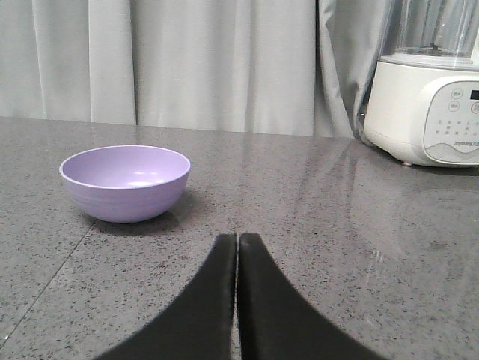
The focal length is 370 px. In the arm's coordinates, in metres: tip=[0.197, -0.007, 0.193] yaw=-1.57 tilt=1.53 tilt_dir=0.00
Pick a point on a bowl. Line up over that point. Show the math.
Bowl: pixel (125, 170)
Going straight down, the gripper lands: below the image
Error right in the image: about -0.130 m
Error up in the image: about 0.321 m
Image right, in the arm's axes = (cos(yaw), sin(yaw)) = (cos(-1.57), sin(-1.57)) = (0.001, -1.000)
Image up, in the arm's axes = (-sin(yaw), cos(yaw)) = (1.000, 0.001)
Move = error right * image right + error up * image up = -0.130 * (0.001, -1.000) + 0.321 * (1.000, 0.001) = (0.321, 0.130) m
New position = tip + move = (0.197, -0.007) + (0.321, 0.130) = (0.518, 0.123) m
Length of the move = sqrt(0.321^2 + 0.130^2) = 0.346 m
Lined up before moving (within 0.02 m)? 0.346 >= 0.02, so no
